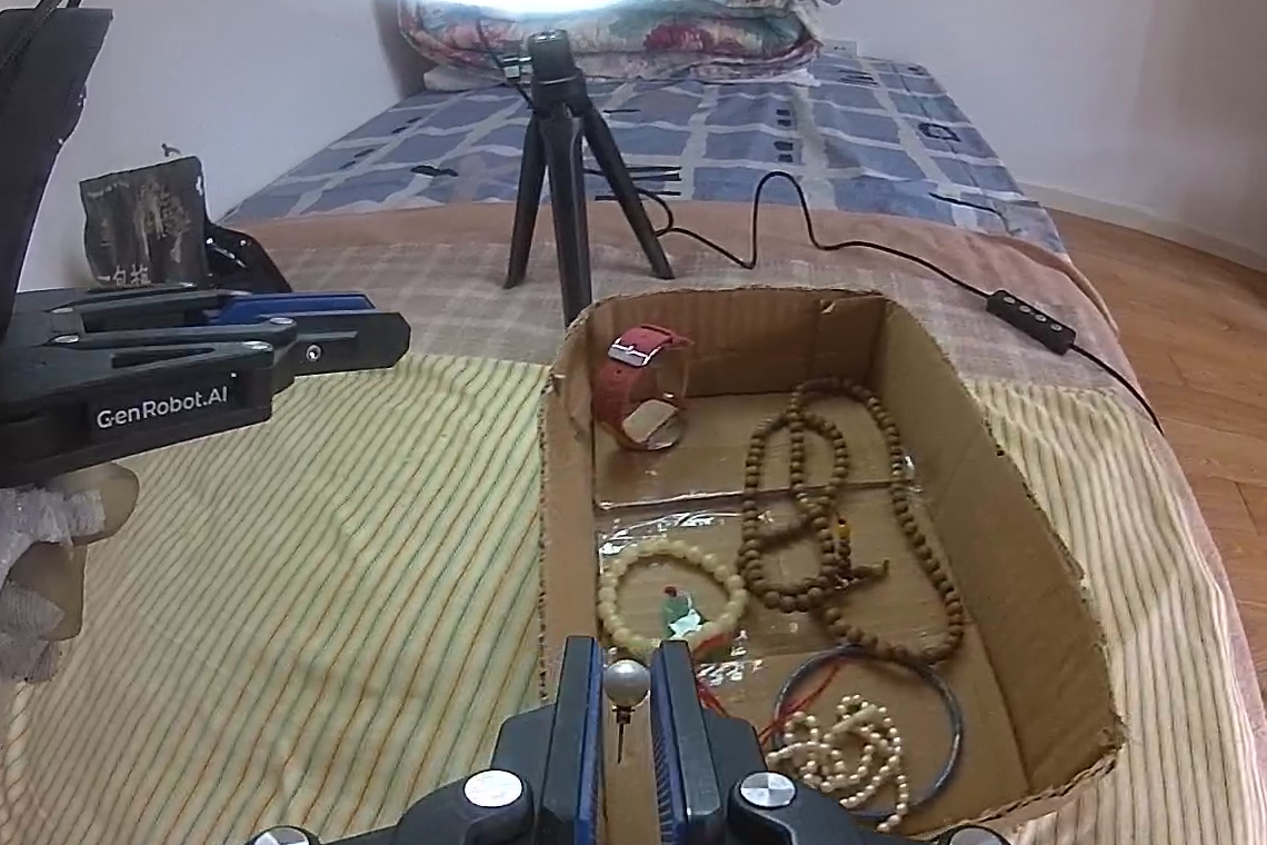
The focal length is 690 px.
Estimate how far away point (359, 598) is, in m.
0.290
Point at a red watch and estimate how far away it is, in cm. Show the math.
Location: (641, 383)
Edge pixels: (633, 449), (646, 324)
Size in the image = √((646 − 633)² + (449 − 324)²) = 126 px
Actual size ≈ 5.8 cm
Depth = focal length × actual size / size in the image = 690 × 5.8 / 126 = 31.8 cm
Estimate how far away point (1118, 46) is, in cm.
103.7
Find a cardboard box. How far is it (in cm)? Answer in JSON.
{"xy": [1030, 664], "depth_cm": 21.1}
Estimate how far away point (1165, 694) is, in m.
0.215
